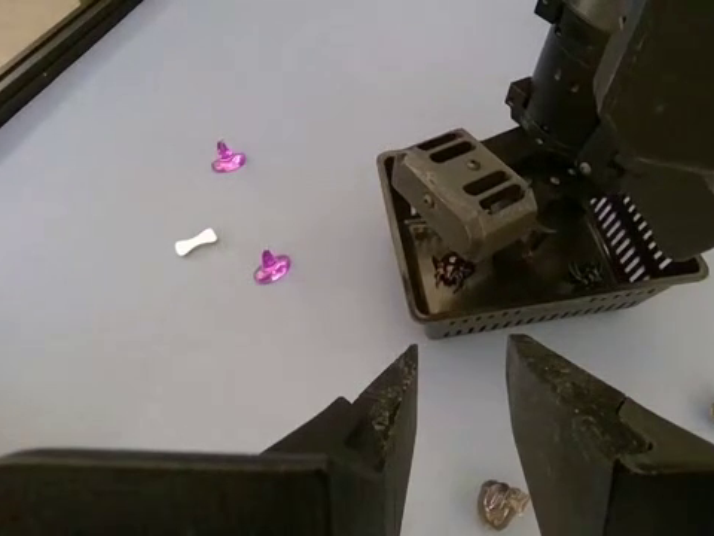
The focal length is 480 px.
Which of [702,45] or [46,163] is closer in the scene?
[702,45]

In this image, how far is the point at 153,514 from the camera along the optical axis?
3.8cm

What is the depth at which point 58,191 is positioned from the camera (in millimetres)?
347

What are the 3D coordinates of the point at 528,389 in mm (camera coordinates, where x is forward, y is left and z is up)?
(84, -31, -22)

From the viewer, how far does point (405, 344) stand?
0.891 ft

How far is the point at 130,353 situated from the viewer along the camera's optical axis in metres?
0.28

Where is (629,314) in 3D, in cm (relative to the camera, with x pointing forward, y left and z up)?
(27.3, -16.4, -2.8)

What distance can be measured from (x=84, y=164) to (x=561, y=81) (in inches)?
12.78

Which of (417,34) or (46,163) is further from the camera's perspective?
(417,34)

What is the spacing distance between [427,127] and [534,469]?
0.32m

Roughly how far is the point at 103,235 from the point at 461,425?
251mm

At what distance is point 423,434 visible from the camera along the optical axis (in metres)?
0.24

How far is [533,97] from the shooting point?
7.96 inches

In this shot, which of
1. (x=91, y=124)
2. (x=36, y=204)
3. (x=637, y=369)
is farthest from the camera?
(x=91, y=124)

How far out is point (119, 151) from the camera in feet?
1.20

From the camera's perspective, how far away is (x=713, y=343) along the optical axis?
260 millimetres

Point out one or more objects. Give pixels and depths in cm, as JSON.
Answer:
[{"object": "white bone", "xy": [194, 243], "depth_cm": 31.3}, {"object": "small black slotted basket", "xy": [432, 322], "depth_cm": 23.2}]

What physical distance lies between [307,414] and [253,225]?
13.2 centimetres
